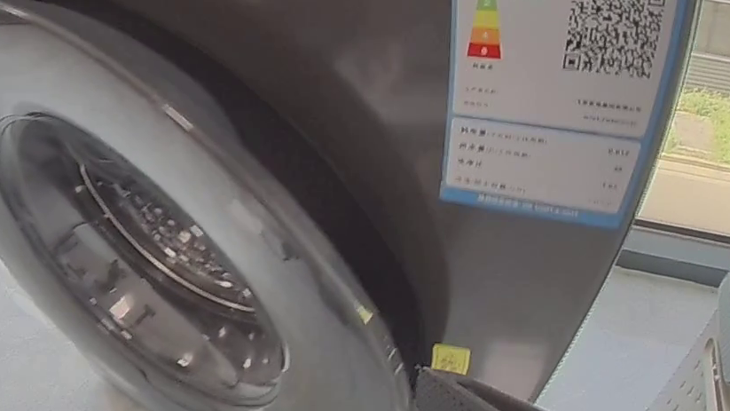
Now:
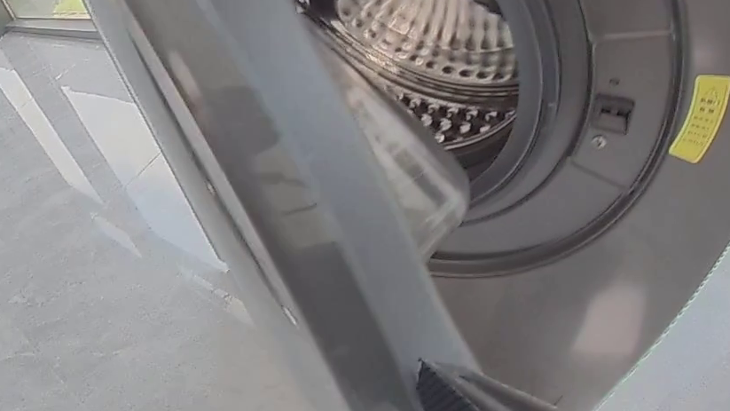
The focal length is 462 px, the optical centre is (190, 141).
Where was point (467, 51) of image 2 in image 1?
hidden
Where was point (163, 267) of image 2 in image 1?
[46, 375]
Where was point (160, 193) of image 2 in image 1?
hidden
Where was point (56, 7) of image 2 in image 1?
out of view
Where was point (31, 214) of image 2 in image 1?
out of view
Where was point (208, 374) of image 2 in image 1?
out of view
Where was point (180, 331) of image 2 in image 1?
out of view
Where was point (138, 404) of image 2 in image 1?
out of view
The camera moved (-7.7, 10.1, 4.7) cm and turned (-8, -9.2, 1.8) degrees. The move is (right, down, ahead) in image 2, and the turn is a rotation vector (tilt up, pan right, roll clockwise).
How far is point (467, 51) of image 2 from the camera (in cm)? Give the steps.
Match in image 1: hidden, so can't triangulate
Depth by eye ≈ 52.0 cm
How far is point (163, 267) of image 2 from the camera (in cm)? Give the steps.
Match in image 1: (46, 375)
Lens distortion: too large to triangulate
Depth by eye ≈ 85.0 cm
